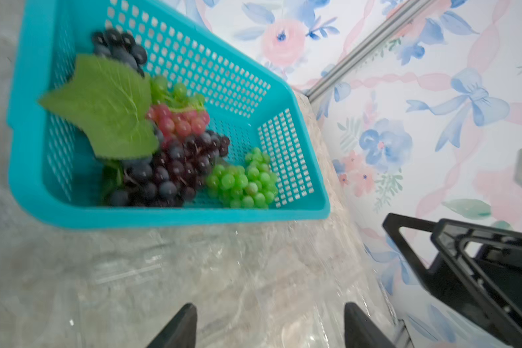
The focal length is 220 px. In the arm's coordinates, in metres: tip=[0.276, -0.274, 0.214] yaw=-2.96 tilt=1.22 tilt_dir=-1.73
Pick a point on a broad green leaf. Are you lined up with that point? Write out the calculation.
Broad green leaf: pixel (110, 106)
Spot straight below the gripper: (135, 335)
Offset right in the picture ~ -0.093 m
Offset up in the picture ~ 0.134 m
Picture right, in the arm's axes = (cos(yaw), sin(yaw)) = (cos(-2.96), sin(-2.96)) = (-0.984, -0.181)
Picture up, in the arm's axes = (-sin(yaw), cos(yaw)) = (0.181, -0.984)
Move = offset right * picture right + offset up * picture up = -0.093 * (-0.984, -0.181) + 0.134 * (0.181, -0.984) = (0.116, -0.115) m
Target = tip + move = (0.276, -0.274) + (0.116, -0.115) = (0.392, -0.389) m
Distance to move = sqrt(0.116**2 + (-0.115)**2) = 0.163 m
Lined up (within 0.02 m)? 0.163 >= 0.02, so no
